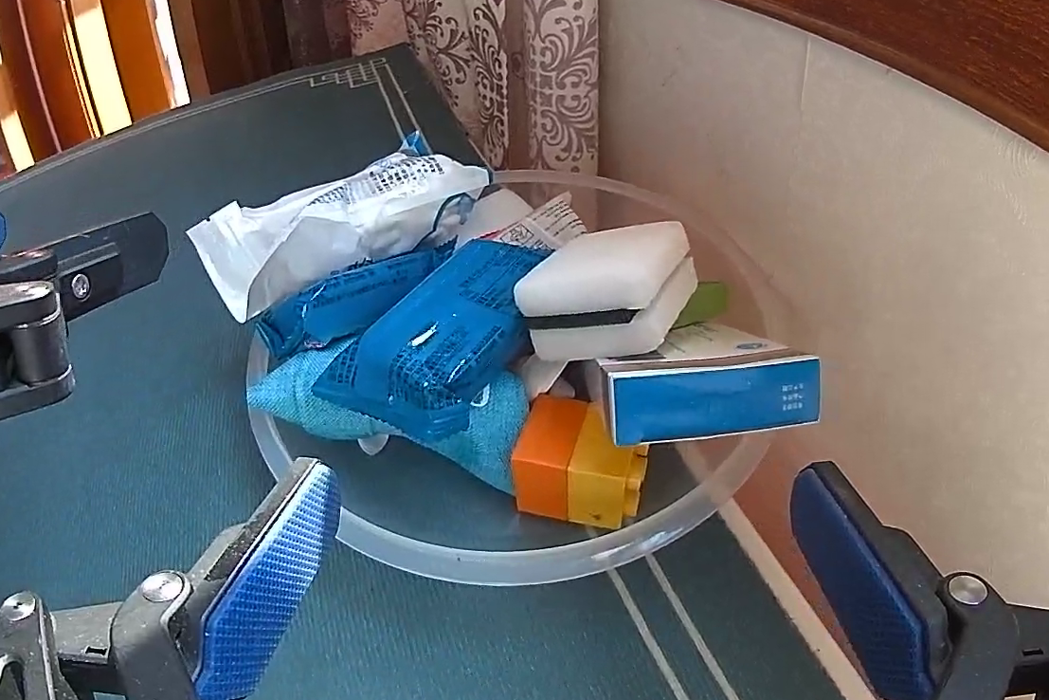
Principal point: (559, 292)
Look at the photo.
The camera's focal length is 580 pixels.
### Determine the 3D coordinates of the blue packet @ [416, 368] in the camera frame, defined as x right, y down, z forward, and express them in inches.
[-1.8, 0.8, 6.8]

